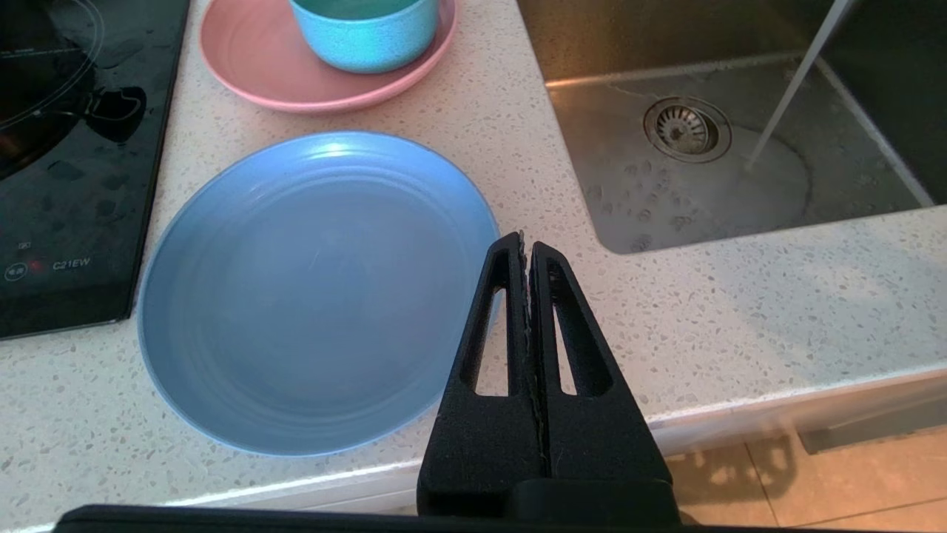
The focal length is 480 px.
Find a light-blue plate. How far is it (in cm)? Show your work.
Pixel: (317, 289)
Endpoints: (250, 451), (366, 131)
Span in pixels = √((366 − 250)² + (451 − 131)²) = 340 px
Actual span ≈ 20.4 cm
Distance = focal length × actual span ÷ span in pixels = 480 × 20.4 ÷ 340 = 28.8 cm
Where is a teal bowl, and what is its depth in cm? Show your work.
Pixel: (363, 30)
Endpoints: (304, 37), (433, 37)
Span in pixels = 433 − 304 = 129 px
Actual span ≈ 9.5 cm
Distance = focal length × actual span ÷ span in pixels = 480 × 9.5 ÷ 129 = 35.3 cm
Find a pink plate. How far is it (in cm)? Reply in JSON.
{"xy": [259, 58], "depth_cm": 38.7}
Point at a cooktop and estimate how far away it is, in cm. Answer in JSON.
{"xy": [66, 147], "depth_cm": 34.6}
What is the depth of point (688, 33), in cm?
64.9
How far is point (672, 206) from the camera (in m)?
0.603
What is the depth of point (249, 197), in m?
0.315
